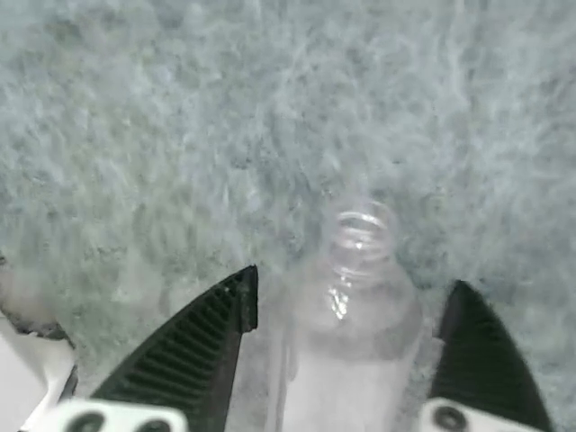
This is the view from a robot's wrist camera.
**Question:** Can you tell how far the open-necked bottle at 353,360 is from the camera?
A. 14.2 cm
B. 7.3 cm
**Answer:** A

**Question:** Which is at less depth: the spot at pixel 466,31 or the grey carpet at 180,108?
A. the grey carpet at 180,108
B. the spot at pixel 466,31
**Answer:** B

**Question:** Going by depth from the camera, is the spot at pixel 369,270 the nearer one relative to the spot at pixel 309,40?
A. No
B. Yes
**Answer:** A

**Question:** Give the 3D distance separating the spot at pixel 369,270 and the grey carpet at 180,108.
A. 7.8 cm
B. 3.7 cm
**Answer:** A

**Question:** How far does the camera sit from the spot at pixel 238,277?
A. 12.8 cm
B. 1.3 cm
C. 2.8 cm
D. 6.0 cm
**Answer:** A

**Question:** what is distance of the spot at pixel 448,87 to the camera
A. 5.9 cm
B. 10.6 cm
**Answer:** B

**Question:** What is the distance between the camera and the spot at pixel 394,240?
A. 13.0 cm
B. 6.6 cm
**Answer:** A

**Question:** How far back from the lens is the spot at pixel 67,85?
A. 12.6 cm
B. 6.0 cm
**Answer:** A

